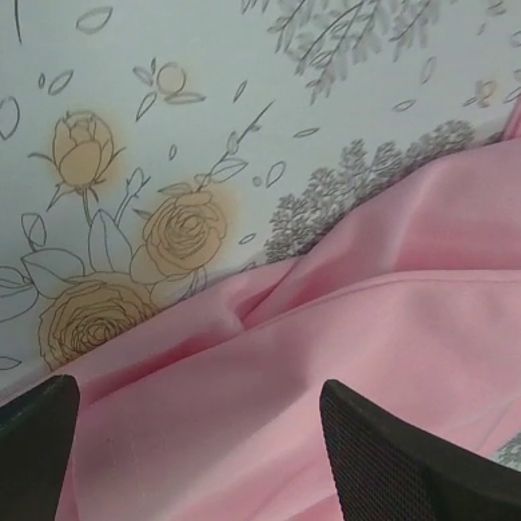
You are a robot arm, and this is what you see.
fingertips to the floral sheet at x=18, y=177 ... 7 centimetres
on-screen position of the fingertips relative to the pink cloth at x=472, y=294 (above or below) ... below
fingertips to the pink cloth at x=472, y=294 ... 9 centimetres
